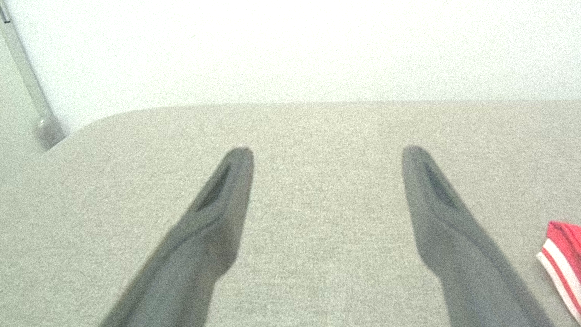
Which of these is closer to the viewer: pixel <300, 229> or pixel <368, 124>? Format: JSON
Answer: {"result": "pixel <300, 229>"}
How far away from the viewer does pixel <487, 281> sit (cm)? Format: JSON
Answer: {"result_cm": 6.4}
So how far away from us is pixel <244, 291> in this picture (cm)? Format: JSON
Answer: {"result_cm": 25.5}
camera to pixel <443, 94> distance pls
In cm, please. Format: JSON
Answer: {"result_cm": 66.7}
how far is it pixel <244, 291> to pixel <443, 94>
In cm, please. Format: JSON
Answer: {"result_cm": 55.7}
